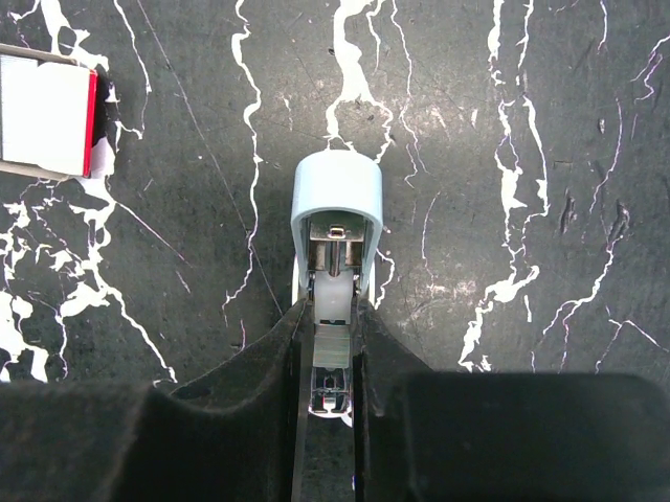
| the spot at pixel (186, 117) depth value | 164 millimeters |
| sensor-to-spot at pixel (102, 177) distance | 168 millimeters |
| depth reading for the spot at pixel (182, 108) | 163 millimeters |
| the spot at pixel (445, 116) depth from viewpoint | 163 millimeters |
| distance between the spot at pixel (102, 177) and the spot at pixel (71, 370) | 78 millimeters |
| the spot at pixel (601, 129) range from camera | 163 millimeters |
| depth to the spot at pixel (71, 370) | 182 millimeters |
